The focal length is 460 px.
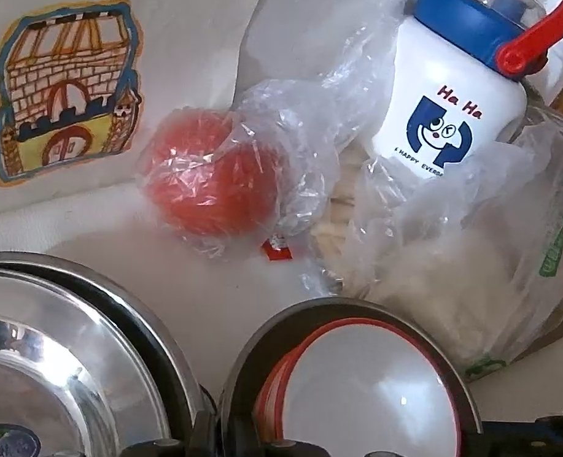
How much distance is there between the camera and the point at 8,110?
18.8 cm

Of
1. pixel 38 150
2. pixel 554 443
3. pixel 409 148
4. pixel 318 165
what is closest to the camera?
pixel 554 443

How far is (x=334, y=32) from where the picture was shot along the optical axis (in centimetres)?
27.4

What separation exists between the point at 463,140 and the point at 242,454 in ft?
0.750

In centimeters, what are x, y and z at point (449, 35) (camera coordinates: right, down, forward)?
(10.3, -12.0, 24.9)

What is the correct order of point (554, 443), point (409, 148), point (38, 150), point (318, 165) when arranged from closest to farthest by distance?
1. point (554, 443)
2. point (38, 150)
3. point (318, 165)
4. point (409, 148)

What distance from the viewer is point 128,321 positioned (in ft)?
0.599

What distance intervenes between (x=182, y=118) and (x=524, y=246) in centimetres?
18.5

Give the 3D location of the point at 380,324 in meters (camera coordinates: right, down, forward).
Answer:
(0.040, 0.037, 0.176)

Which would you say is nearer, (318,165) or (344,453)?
(344,453)

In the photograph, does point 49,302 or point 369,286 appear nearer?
point 49,302

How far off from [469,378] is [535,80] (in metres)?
0.364

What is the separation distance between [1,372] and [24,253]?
0.054 metres

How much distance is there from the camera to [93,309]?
0.180 metres

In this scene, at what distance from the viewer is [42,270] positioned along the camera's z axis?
0.594 feet

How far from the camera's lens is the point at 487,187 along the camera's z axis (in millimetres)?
226

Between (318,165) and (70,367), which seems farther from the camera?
(318,165)

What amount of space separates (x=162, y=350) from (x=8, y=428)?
0.075 meters

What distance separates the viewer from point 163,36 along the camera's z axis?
0.217 m

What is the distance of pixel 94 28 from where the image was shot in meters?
0.189

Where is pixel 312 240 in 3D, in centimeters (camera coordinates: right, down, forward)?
(1.7, 0.7, 26.1)

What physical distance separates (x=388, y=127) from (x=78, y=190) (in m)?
0.190

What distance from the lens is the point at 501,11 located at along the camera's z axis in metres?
0.238
